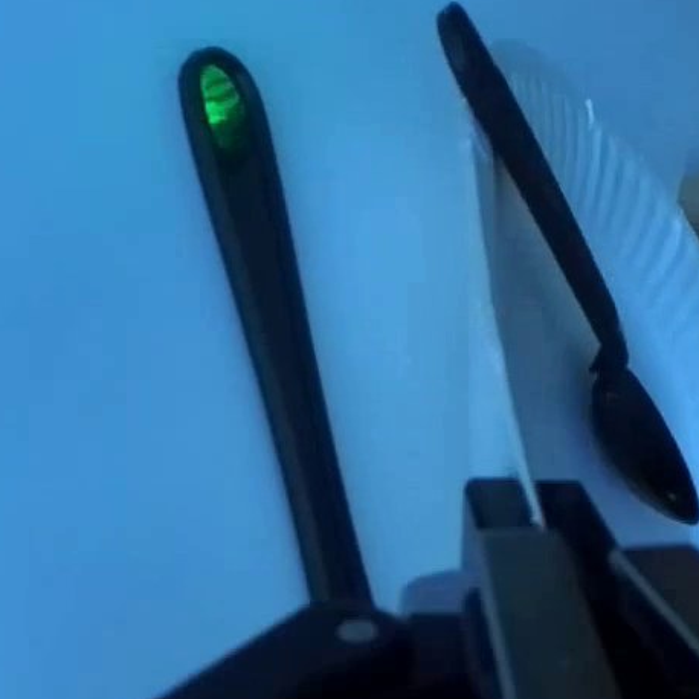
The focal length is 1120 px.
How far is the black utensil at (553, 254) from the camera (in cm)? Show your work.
Real size ~ 13.2 cm
Endpoints: (443, 9), (670, 514)
Size in pixels = sqrt((670 - 443)**2 + (514 - 9)**2) = 554 px
Depth = focal length * real size / size in pixels = 1120 * 13.2 / 554 = 26.7 cm
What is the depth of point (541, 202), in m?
0.253
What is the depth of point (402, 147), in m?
0.247
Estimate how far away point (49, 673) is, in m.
0.152
